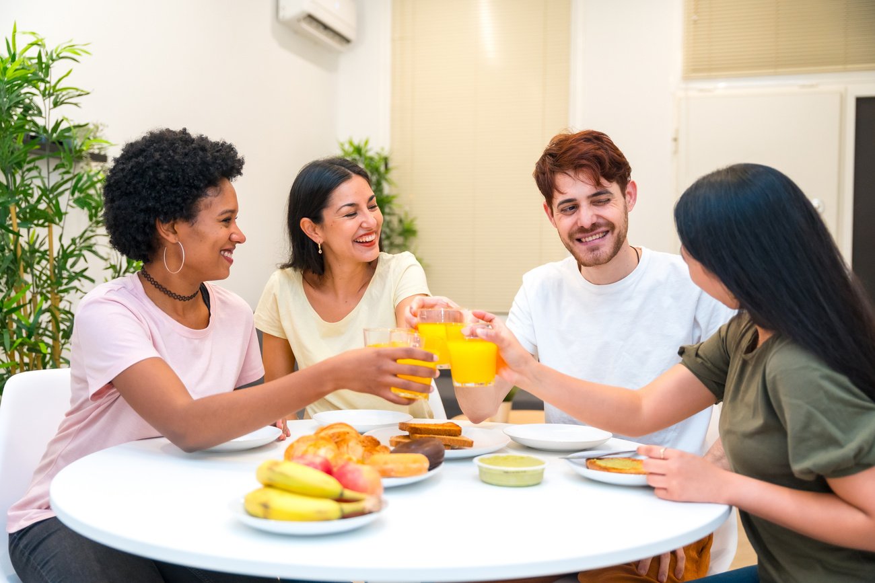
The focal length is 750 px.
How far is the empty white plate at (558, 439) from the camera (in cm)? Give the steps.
Opposite edges: (503, 431), (613, 436)
Physical span ≈ 23.1 cm
Span in the image = √((613 − 503)² + (436 − 431)²) = 110 px
Depth = focal length × physical span / span in the image = 750 × 23.1 / 110 = 157.5 cm
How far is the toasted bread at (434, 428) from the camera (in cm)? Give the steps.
Opposite edges: (399, 429), (462, 429)
Physical span ≈ 13.0 cm
Span in the image = 462 − 399 = 63 px
Depth = focal length × physical span / span in the image = 750 × 13.0 / 63 = 154.8 cm
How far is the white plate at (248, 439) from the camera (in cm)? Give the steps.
Opposite edges: (213, 452), (277, 427)
Physical span ≈ 13.8 cm
Span in the image = √((277 − 213)² + (452 − 427)²) = 69 px
Depth = focal length × physical span / span in the image = 750 × 13.8 / 69 = 150.0 cm
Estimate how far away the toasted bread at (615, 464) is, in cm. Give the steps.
Opposite edges: (586, 462), (643, 466)
Physical span ≈ 10.1 cm
Span in the image = √((643 − 586)² + (466 − 462)²) = 57 px
Depth = focal length × physical span / span in the image = 750 × 10.1 / 57 = 132.9 cm
